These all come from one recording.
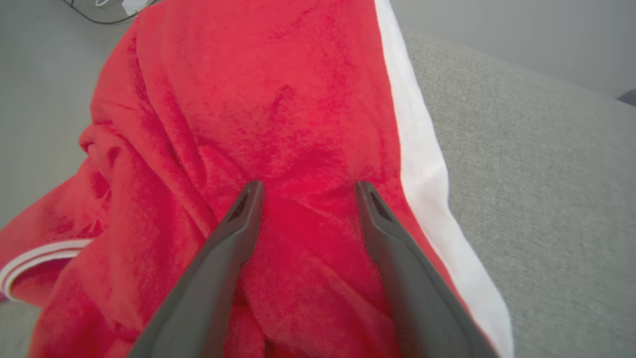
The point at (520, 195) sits 146 millimeters from the camera.
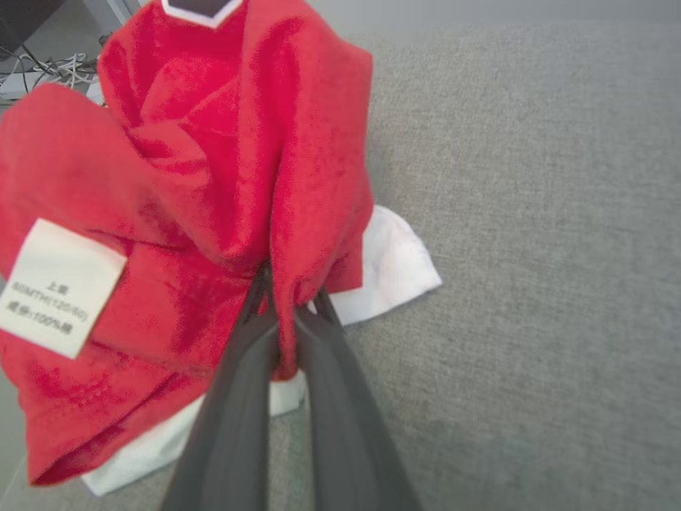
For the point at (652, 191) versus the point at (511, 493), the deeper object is the point at (652, 191).
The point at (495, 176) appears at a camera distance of 142 millimeters.
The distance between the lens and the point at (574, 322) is 111 millimeters.
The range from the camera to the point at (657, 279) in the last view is 113 millimeters.
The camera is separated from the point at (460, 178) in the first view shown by 152 millimeters.
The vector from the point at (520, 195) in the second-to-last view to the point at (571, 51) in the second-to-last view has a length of 436 millimeters.
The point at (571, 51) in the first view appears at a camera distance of 376 millimeters.
